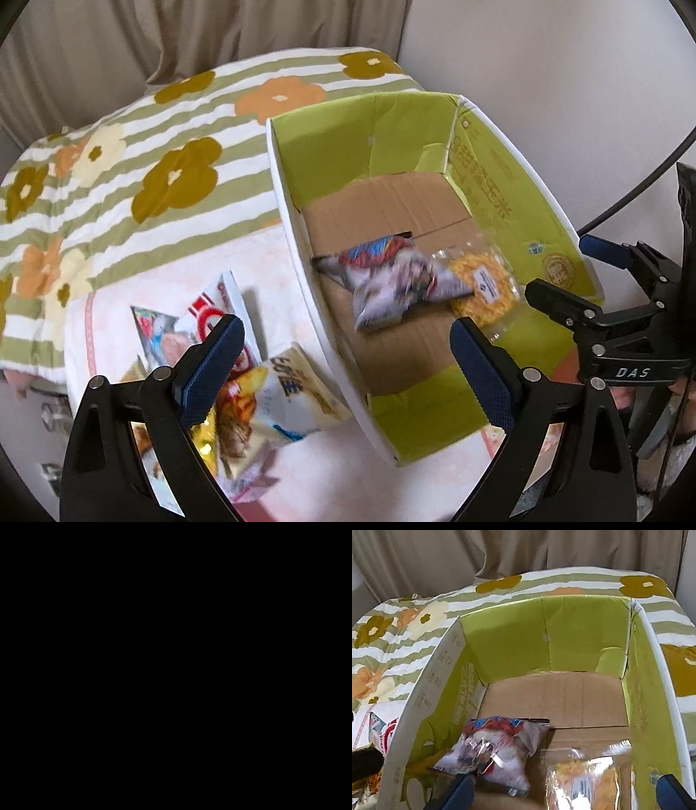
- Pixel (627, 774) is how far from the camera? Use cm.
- 19.9 cm
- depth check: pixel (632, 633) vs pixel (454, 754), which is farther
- Pixel (632, 633)
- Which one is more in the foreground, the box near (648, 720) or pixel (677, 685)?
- The box near (648, 720)
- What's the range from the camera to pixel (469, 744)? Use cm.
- 20.4 cm
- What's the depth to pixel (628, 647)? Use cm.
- 27.8 cm
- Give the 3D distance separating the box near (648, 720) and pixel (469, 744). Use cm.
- 17.9 cm
